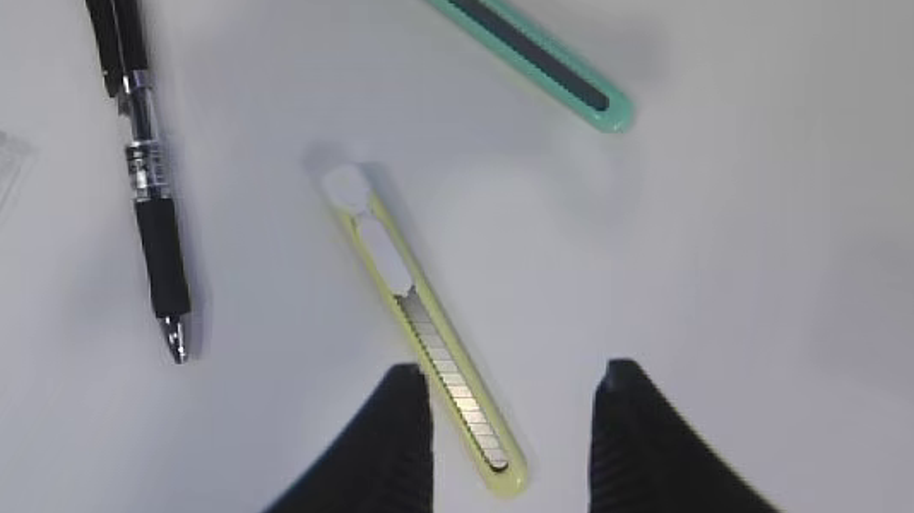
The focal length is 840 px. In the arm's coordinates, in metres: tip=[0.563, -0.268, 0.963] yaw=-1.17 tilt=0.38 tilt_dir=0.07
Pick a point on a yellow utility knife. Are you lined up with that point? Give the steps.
Yellow utility knife: at (408, 294)
Spot straight below the gripper: (434, 251)
Gap right in the picture ≈ -0.010 m
Gap up in the picture ≈ -0.013 m
Picture right, in the arm's axes = (cos(yaw), sin(yaw)) = (cos(-1.17), sin(-1.17)) = (0.390, -0.921)
Picture up, in the arm's axes = (-sin(yaw), cos(yaw)) = (0.921, 0.390)
Move = gap right · picture right + gap up · picture up = -0.010 · (0.390, -0.921) + (-0.013) · (0.921, 0.390) = (-0.016, 0.004) m
New position = tip + move = (0.563, -0.268) + (-0.016, 0.004) = (0.547, -0.264) m
Length of the move = √((-0.016)² + 0.004²) = 0.016 m
Lined up (within 0.02 m)? 0.016 < 0.02, so yes
